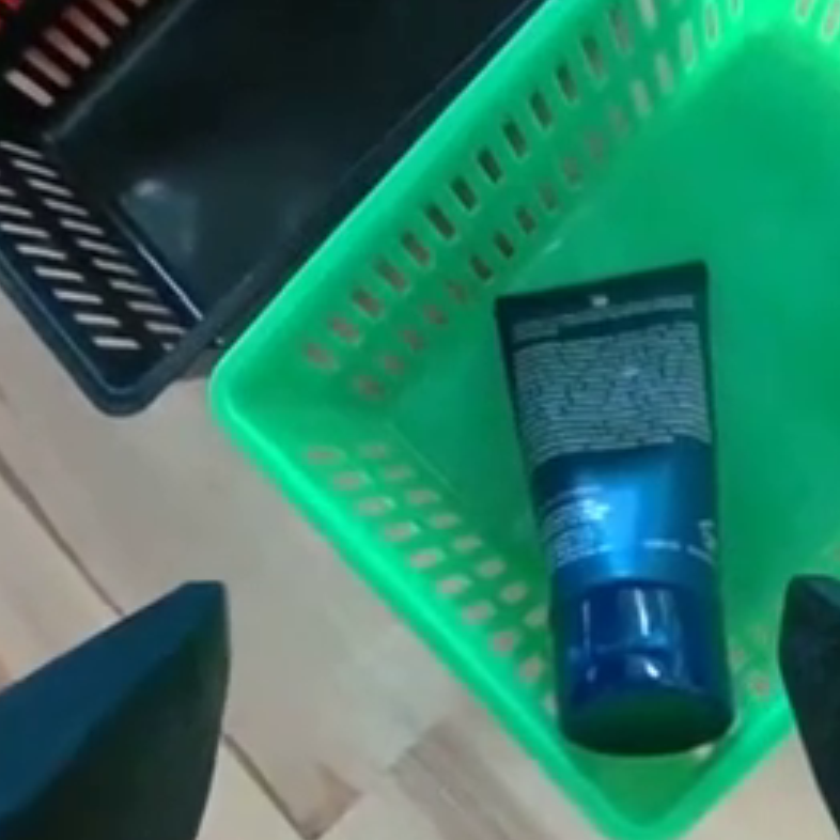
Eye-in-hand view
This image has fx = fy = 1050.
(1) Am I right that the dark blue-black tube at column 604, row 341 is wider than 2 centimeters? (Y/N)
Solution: Y
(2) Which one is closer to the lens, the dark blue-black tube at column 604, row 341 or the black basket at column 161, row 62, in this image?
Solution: the dark blue-black tube
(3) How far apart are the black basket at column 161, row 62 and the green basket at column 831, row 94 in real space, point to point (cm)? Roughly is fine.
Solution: 16 centimeters
